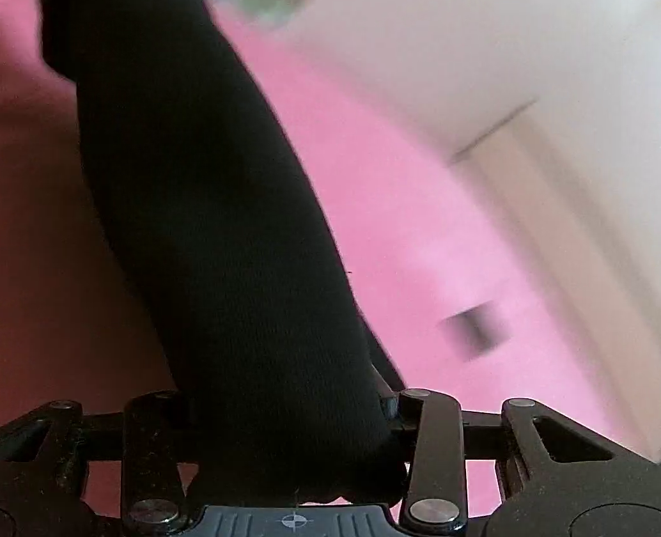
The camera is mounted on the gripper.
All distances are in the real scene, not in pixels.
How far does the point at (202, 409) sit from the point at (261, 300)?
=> Close to 26 mm.
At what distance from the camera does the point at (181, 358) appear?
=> Looks like 97 mm.
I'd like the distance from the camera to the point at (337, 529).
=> I'd say 57 mm.
